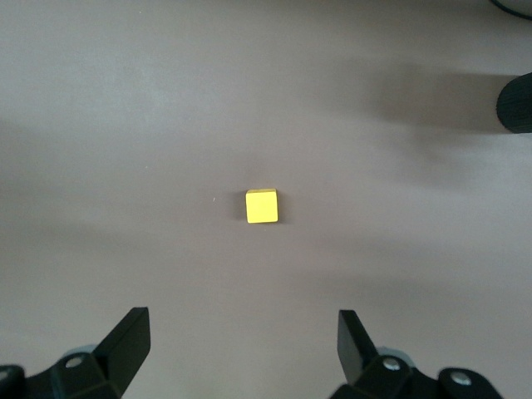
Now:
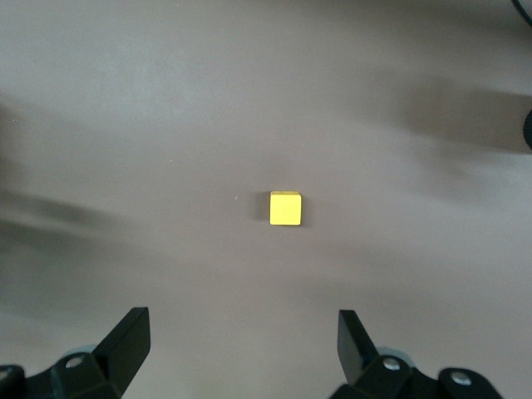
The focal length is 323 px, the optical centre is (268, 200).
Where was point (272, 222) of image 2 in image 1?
[249, 220]
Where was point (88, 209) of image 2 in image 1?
[69, 221]
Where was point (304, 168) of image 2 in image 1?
[279, 164]
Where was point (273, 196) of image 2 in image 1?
[248, 195]
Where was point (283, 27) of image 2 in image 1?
[247, 25]
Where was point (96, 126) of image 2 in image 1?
[69, 138]
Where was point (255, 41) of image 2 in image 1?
[220, 42]
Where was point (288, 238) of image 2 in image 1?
[268, 235]
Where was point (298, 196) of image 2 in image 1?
[274, 193]
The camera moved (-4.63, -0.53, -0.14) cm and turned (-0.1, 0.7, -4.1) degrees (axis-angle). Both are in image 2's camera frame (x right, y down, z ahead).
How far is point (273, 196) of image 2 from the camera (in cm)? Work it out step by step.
Same point in image 1: (248, 195)
Lens distortion: small
Corrected for the turn = (248, 195) rotated by (0.1, -0.7, 4.1) degrees = (244, 193)
Parallax in x = 244 − 273 = -29 px
Pixels from centre = 244 − 268 = -24 px
Depth = (focal length × move right − pixels from centre × move ahead) / parallax = (323 × (-4.63) − (-24) × (-0.14)) / (-29) = (-1495.49 − 3.36) / (-29) = -1498.85 / (-29) = 51.7 cm
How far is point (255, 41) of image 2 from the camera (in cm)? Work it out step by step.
Same point in image 1: (220, 42)
Lens distortion: small
Corrected for the turn = (220, 42) rotated by (0.1, -0.7, 4.1) degrees = (227, 38)
Parallax in x = 227 − 255 = -28 px
Pixels from centre = 227 − 268 = -41 px
Depth = (focal length × move right − pixels from centre × move ahead) / parallax = (323 × (-4.63) − (-41) × (-0.14)) / (-28) = (-1495.49 − 5.74) / (-28) = -1501.23 / (-28) = 53.6 cm
